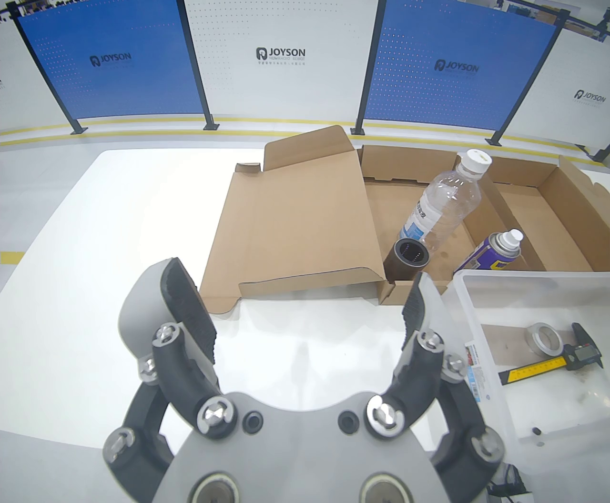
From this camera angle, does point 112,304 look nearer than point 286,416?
No

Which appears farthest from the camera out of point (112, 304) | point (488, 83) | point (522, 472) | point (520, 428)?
point (488, 83)

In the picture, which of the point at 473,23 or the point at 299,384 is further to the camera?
the point at 473,23

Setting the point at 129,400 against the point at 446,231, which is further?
the point at 446,231

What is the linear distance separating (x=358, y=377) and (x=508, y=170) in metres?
0.57

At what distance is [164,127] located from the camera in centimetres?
223.3

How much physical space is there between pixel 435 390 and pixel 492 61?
287.6cm

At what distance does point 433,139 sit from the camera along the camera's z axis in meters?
2.19

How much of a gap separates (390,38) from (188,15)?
1.59 metres

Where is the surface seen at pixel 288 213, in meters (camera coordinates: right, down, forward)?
(-0.021, -0.085, 0.408)

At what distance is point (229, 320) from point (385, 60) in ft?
8.05

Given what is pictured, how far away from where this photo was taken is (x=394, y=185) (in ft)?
1.64

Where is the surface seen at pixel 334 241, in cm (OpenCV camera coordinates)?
(5.3, -3.0, 34.6)

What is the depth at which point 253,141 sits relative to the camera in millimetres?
2159

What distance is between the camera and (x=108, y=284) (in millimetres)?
354

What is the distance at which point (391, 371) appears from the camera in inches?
11.50

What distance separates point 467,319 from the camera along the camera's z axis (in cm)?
23.5

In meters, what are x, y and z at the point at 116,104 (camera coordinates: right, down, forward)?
(-1.833, -1.573, 2.138)

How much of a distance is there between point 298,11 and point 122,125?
2021 millimetres

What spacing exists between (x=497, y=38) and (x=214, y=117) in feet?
8.39

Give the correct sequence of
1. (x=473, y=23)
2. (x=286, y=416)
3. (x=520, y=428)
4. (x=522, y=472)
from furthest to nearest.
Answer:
(x=473, y=23) → (x=520, y=428) → (x=522, y=472) → (x=286, y=416)

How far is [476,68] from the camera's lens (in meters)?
1.79

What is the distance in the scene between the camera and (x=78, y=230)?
0.42 m
